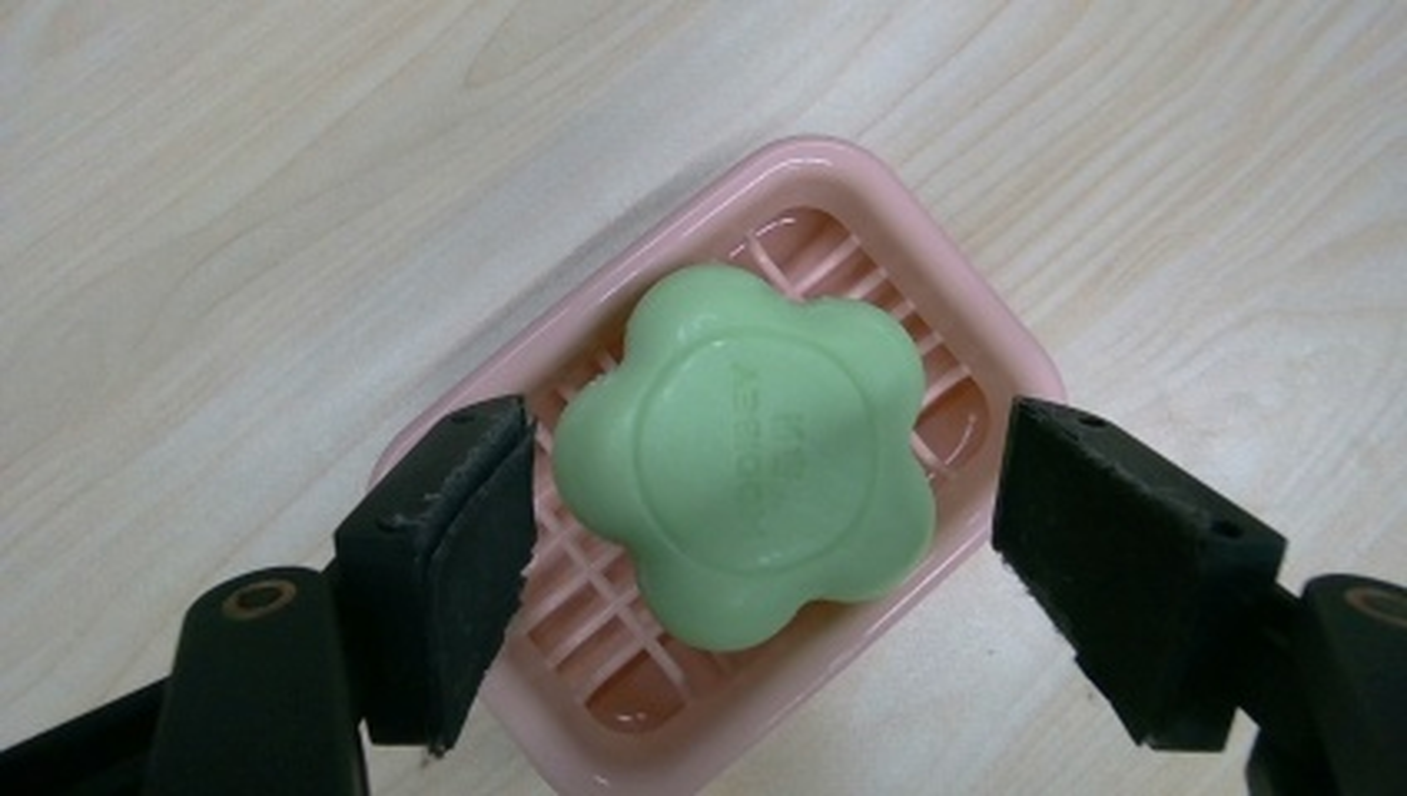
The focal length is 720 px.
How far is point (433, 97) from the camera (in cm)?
17.0
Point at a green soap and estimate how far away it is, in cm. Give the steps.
Position in the image: (741, 456)
Edge pixels: (641, 299), (878, 597)
Size in pixels = sqrt((878 - 641)^2 + (597 - 299)^2) = 381 px
True size ≈ 6.3 cm
Depth = focal length * true size / size in pixels = 720 * 6.3 / 381 = 11.9 cm
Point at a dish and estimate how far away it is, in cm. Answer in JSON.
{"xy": [997, 339], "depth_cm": 13.9}
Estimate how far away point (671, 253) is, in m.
0.139
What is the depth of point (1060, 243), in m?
0.174
